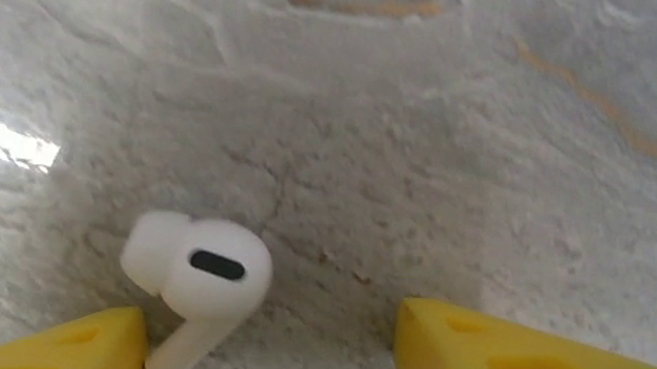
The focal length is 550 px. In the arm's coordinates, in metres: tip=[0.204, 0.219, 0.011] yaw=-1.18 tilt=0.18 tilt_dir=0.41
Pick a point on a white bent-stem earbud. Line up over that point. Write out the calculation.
White bent-stem earbud: at (197, 279)
Going straight down, the gripper lands at: (271, 328)
Gap right in the picture ≈ -0.011 m
Gap up in the picture ≈ 0.016 m
Picture right, in the arm's axes = (cos(yaw), sin(yaw)) = (cos(-1.18), sin(-1.18)) = (0.381, -0.925)
Picture up, in the arm's axes = (-sin(yaw), cos(yaw)) = (0.925, 0.381)
Move = gap right × picture right + gap up × picture up = -0.011 × (0.381, -0.925) + 0.016 × (0.925, 0.381) = (0.011, 0.016) m
New position = tip + move = (0.204, 0.219) + (0.011, 0.016) = (0.215, 0.235) m
Length of the move = √(0.011² + 0.016²) = 0.019 m
Lined up already (within 0.02 m)? 0.019 < 0.02, so yes
